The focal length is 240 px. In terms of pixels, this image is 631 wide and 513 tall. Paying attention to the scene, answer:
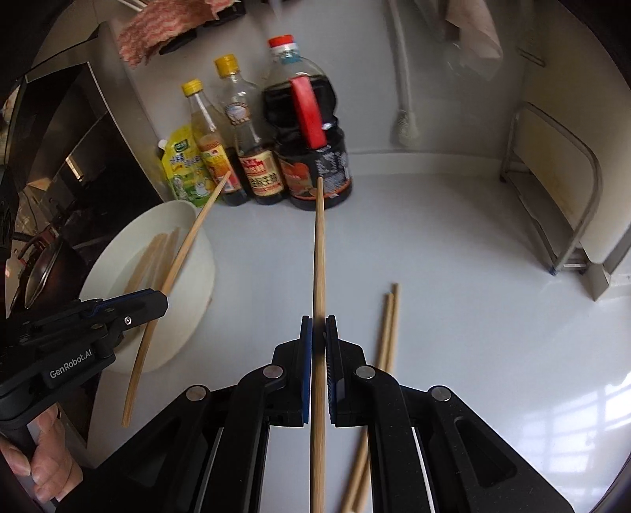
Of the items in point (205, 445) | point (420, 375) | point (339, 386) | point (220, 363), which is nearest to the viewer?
point (205, 445)

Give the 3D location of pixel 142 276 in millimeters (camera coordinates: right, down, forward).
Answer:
(-292, 11, 331)

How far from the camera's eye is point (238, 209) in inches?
16.48

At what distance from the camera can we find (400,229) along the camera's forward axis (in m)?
0.306

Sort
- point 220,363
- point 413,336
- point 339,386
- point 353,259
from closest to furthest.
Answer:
point 339,386 < point 413,336 < point 220,363 < point 353,259

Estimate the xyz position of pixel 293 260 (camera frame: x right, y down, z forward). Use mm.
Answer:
(-30, -11, 312)

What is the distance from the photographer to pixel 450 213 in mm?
306

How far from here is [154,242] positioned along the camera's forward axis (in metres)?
0.373

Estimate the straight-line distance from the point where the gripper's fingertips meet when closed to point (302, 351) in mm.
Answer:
40

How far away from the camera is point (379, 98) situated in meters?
0.295

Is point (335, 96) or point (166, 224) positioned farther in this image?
point (166, 224)

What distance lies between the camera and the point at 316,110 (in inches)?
9.44

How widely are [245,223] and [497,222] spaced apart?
39.8 centimetres

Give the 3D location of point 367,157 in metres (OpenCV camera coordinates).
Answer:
(0.085, -0.189, 0.374)

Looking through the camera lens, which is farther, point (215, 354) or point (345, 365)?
point (215, 354)

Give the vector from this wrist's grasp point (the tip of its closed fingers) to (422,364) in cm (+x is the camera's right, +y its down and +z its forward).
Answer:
(9.8, 5.3, 7.1)

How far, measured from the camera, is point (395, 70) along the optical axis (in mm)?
253

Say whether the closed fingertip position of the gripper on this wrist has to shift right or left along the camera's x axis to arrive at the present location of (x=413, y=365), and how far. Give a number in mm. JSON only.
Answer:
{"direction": "right", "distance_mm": 89}

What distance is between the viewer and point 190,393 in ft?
0.204

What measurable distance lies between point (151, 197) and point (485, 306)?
23.70 inches

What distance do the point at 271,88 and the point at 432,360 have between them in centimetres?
34.9

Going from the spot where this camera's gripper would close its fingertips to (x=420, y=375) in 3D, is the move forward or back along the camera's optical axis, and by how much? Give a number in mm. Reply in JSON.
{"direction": "forward", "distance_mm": 65}

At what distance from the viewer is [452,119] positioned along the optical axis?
0.287m

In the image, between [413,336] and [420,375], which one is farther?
[413,336]

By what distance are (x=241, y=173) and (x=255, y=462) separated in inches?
16.23

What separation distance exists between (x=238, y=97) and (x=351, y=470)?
439 mm

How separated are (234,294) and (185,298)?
0.241 feet
